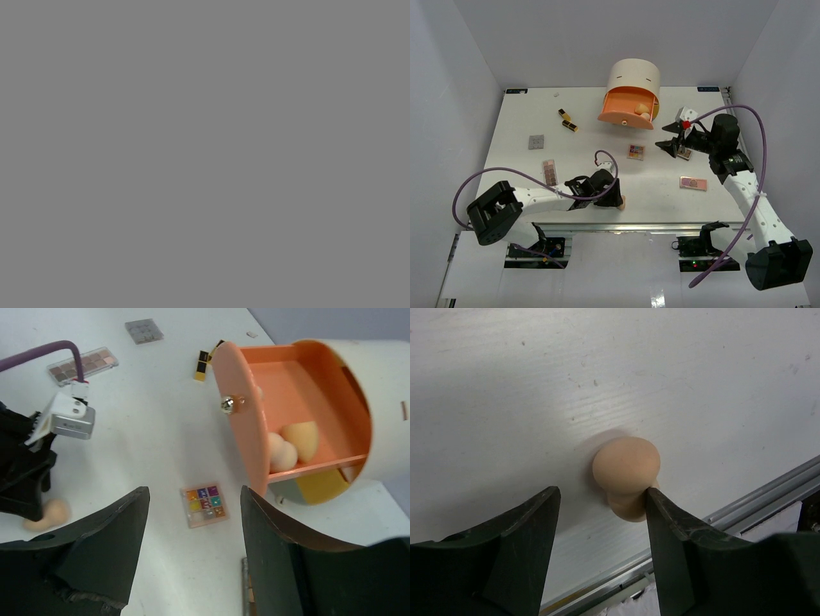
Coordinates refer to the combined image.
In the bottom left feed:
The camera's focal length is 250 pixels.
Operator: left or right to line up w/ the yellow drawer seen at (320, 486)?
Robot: Right.
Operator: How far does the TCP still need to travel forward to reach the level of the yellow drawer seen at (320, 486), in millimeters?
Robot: ~114 mm.
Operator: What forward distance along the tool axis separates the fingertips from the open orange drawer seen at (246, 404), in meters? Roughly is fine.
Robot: ~0.14 m.
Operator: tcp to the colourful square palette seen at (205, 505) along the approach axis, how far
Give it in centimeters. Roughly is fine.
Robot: ~14 cm.
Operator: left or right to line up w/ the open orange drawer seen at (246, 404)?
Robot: Right.
